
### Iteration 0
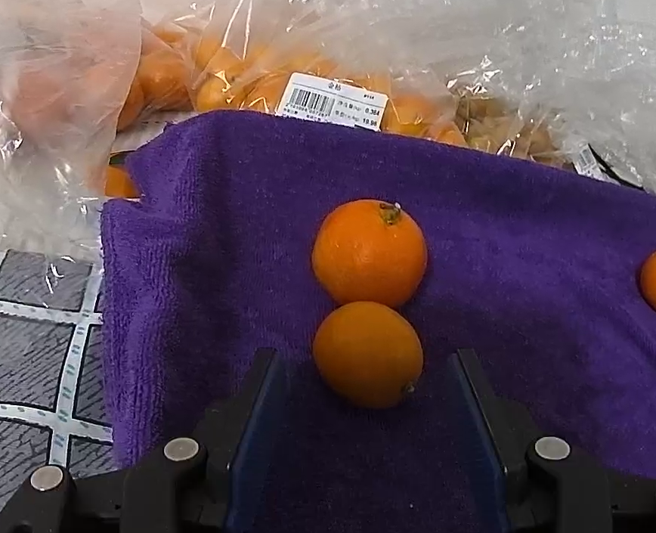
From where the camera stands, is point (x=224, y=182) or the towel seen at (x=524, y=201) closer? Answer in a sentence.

Between point (x=224, y=182) and the towel seen at (x=524, y=201), the lens is nearest to point (x=224, y=182).

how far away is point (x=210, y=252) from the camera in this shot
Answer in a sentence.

Point (x=210, y=252) lies at roughly 15 cm from the camera.

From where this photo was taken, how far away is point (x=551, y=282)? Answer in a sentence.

From the look of it, point (x=551, y=282) is 21 cm from the camera.


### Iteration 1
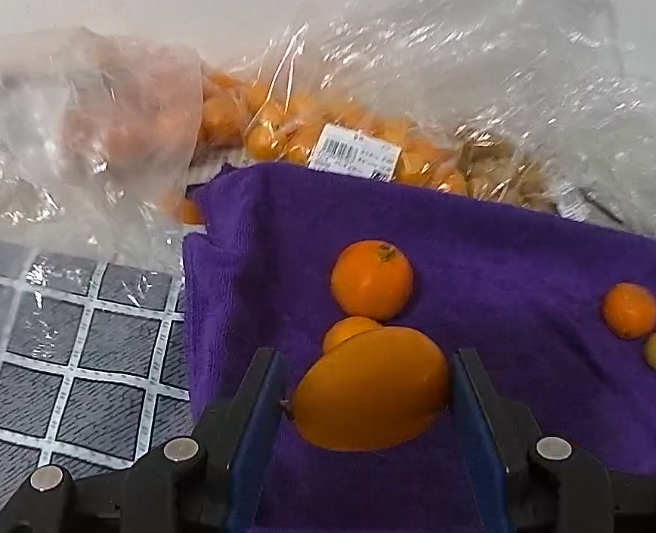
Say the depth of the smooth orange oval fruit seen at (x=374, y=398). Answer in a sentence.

The smooth orange oval fruit seen at (x=374, y=398) appears at a camera distance of 11 cm.

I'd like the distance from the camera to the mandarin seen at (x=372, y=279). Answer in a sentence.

The distance between the lens and the mandarin seen at (x=372, y=279) is 23 cm.

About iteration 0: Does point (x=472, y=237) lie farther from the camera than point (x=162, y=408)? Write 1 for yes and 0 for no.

1

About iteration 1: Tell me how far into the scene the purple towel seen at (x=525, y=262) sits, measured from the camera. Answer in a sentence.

Looking through the camera, the purple towel seen at (x=525, y=262) is about 30 cm away.

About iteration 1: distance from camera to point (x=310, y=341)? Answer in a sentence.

The camera is separated from point (x=310, y=341) by 23 cm.

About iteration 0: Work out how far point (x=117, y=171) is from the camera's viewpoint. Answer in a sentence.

The distance between the lens and point (x=117, y=171) is 20 cm.

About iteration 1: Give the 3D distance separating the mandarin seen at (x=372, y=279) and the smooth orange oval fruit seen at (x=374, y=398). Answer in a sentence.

The mandarin seen at (x=372, y=279) and the smooth orange oval fruit seen at (x=374, y=398) are 12 cm apart.

